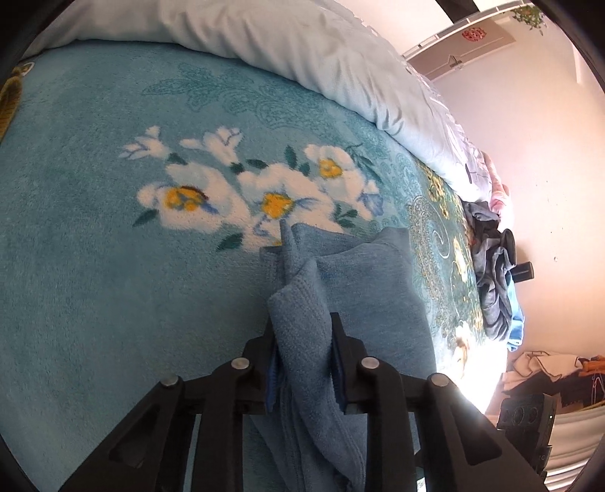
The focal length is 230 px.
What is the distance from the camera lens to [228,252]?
5.35 inches

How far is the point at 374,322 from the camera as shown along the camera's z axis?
15.0 centimetres

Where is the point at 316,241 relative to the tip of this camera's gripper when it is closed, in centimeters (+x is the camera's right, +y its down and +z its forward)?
(1.1, -4.6, 2.0)

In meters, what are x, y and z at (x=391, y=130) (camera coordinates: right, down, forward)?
(0.132, -0.186, 0.280)

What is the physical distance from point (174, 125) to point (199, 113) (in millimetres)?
26

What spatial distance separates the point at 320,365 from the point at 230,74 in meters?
0.259

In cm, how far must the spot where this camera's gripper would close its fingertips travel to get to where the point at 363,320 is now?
4.7

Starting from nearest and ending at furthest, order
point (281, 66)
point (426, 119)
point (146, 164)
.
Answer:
point (146, 164) < point (281, 66) < point (426, 119)

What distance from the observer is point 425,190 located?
0.341 m

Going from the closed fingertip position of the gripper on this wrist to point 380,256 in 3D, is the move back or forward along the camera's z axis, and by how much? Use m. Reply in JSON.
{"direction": "forward", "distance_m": 0.030}

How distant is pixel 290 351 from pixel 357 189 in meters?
0.183

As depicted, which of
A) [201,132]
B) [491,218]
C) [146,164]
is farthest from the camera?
[491,218]

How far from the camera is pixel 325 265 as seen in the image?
0.465ft

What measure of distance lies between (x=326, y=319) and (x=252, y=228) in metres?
0.079

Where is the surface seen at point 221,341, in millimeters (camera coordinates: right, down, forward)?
(-45, 47, 120)

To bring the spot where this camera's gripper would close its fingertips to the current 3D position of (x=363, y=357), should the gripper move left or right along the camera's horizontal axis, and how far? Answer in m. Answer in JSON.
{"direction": "right", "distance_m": 0.026}

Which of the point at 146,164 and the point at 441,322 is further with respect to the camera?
the point at 441,322

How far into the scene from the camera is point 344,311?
0.145 m

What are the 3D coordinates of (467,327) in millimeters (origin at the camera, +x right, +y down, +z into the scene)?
(321, 132, 343)

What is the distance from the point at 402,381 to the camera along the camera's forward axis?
0.233ft

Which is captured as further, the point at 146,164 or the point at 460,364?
the point at 460,364

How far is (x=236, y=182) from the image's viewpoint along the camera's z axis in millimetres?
150

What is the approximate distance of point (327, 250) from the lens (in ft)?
0.499

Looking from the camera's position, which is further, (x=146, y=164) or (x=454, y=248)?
(x=454, y=248)

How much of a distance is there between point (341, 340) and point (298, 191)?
0.124m

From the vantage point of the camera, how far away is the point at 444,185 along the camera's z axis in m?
0.430

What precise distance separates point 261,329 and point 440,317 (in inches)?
10.35
